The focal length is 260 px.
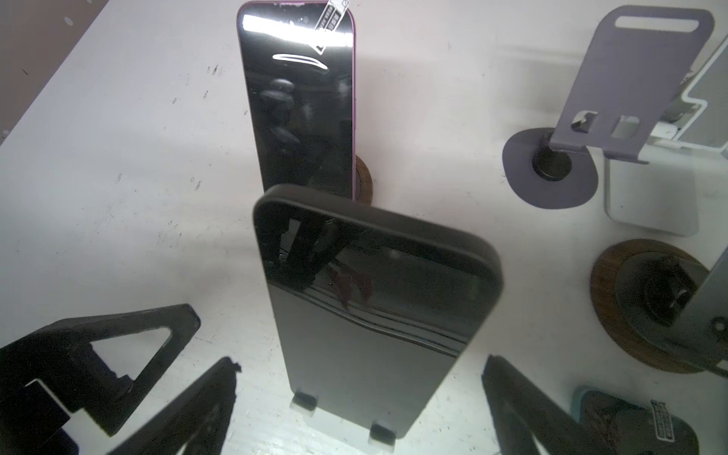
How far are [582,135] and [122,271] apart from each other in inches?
16.44

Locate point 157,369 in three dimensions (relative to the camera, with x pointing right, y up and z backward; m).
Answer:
(-0.115, -0.076, -0.144)

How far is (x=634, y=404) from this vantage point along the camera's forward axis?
0.178 m

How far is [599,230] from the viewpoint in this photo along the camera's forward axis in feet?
0.737

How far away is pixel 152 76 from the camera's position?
1.090 ft

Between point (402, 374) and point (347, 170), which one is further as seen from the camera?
point (347, 170)

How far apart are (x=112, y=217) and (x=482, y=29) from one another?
1.530 feet

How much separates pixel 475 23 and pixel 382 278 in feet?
1.206

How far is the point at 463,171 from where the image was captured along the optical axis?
0.253m

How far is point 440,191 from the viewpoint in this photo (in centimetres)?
24.9

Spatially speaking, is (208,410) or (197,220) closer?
(208,410)

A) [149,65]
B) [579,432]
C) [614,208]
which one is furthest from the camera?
[149,65]

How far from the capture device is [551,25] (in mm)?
301

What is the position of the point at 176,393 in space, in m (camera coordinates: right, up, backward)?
(-0.155, -0.132, -0.213)

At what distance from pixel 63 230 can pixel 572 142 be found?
487 millimetres

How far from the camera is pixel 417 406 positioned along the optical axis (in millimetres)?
117

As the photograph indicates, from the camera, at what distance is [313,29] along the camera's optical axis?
5.81 inches
